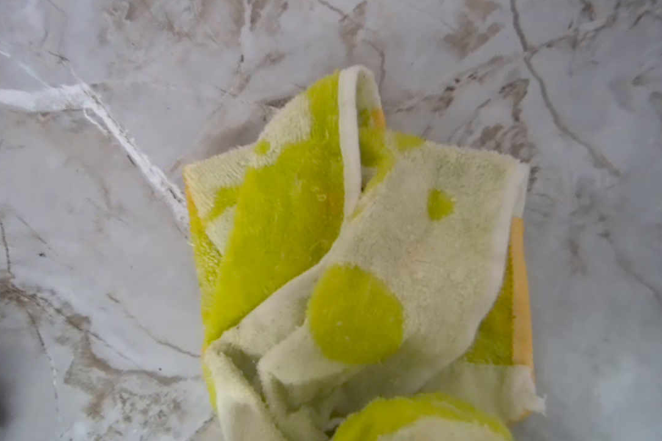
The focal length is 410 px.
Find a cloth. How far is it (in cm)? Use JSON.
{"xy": [366, 275], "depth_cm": 13.9}
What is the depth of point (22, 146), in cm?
21.6
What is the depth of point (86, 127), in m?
0.209
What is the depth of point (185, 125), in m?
0.198
